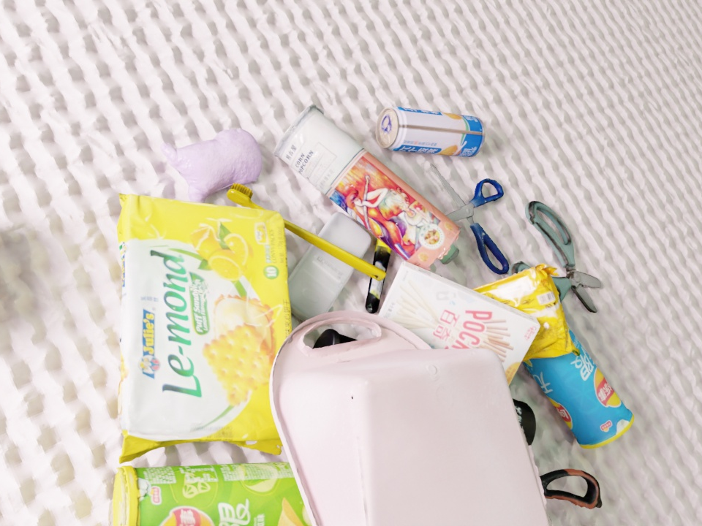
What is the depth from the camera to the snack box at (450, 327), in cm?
71.2
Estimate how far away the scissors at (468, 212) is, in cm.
83.5
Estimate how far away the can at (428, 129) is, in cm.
84.3
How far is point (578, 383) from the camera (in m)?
0.75
